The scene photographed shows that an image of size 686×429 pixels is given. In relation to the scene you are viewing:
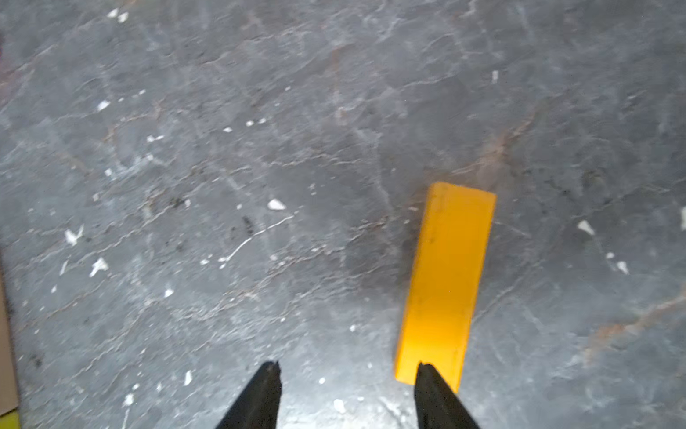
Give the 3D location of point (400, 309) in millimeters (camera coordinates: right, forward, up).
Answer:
(31, 158, -47)

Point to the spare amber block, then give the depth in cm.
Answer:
(445, 282), 14.0 cm

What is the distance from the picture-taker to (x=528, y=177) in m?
0.153

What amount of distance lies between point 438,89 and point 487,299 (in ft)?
0.356

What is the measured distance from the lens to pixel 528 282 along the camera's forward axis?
0.150 meters

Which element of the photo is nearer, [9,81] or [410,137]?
[410,137]

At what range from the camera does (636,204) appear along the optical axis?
0.146m

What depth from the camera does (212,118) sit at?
17.5 centimetres

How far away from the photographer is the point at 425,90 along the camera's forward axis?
0.529 feet

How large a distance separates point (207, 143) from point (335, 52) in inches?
3.51

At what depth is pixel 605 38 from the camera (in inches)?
5.96

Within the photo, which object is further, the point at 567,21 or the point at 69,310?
the point at 69,310

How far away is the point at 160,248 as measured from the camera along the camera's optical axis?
0.576 ft

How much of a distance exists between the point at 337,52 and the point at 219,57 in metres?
0.070

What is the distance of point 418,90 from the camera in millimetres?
162

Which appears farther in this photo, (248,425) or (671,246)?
(671,246)

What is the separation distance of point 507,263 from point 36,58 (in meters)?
0.306

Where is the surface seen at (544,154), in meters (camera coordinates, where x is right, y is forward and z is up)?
(0.107, 0.152, 0.030)
